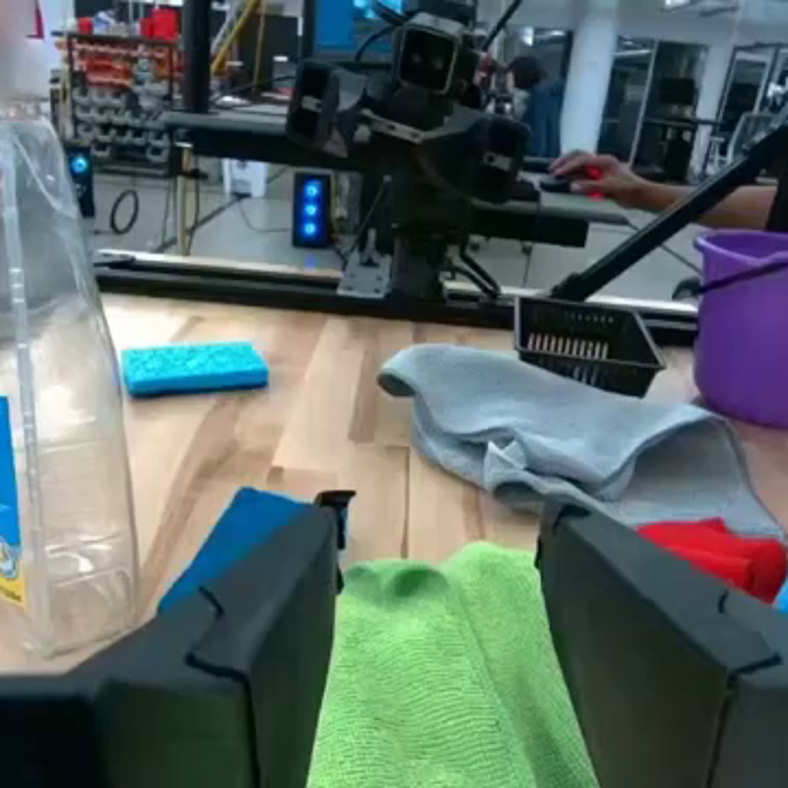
**Question:** In a list sorted by decreasing x-coordinate, would an object exactly at the image centre come after or before the grey cloth near column 537, row 436?
**Answer:** after

**Question:** If you stood behind the camera looking the way it points, which hand would be on the side of the grey cloth near column 537, row 436: left or right?
**Answer:** right

